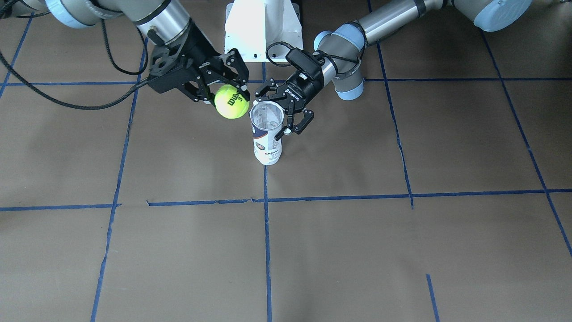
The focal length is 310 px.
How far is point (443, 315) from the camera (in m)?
0.734
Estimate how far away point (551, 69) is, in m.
1.075
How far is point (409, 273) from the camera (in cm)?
76.9
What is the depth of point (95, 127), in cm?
90.2
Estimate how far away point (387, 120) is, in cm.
96.1
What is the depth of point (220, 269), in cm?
76.0
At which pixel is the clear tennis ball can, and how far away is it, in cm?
(267, 117), 77.2 cm
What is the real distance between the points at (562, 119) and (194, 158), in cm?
115.8
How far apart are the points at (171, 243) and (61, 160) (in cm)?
40.1
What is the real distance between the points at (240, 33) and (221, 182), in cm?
53.7
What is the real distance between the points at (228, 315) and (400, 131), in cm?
70.2
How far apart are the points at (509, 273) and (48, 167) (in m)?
1.249
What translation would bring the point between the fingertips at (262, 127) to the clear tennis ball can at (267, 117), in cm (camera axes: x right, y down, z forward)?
0.6, -3.0, 5.2
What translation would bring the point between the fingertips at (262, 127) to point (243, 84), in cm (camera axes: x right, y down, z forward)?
-2.8, -6.8, -12.6
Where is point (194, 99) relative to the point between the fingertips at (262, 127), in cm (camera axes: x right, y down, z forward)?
-12.6, -4.1, -11.0
